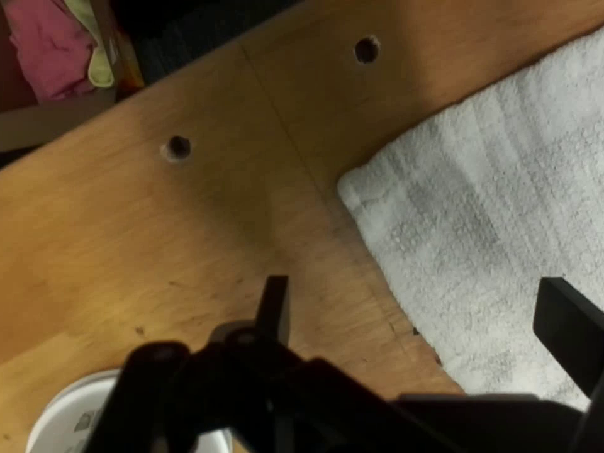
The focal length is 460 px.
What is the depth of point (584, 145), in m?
0.190
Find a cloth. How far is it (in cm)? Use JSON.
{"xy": [52, 41], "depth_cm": 93.6}
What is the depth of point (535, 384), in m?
0.225
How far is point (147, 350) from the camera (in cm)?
10.6
